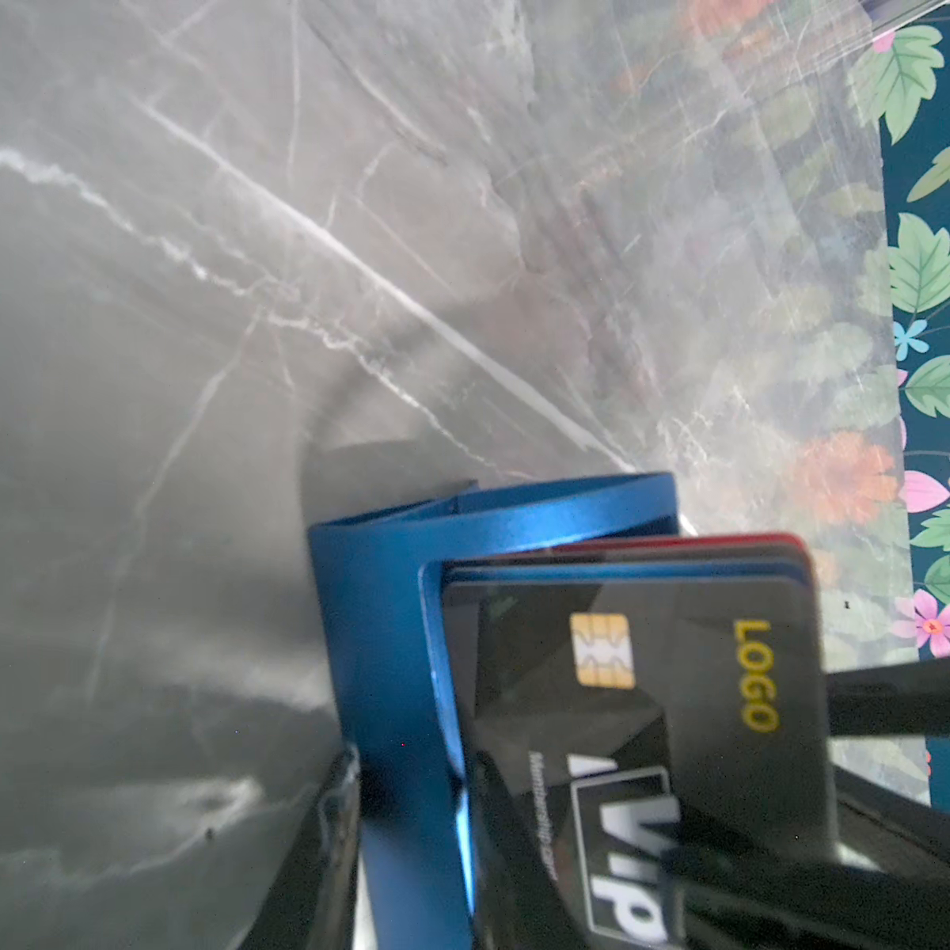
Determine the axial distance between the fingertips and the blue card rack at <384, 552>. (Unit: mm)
7 millimeters
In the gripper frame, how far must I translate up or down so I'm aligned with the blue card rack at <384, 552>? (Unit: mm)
41 millimeters up
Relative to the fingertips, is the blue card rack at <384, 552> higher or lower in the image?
higher
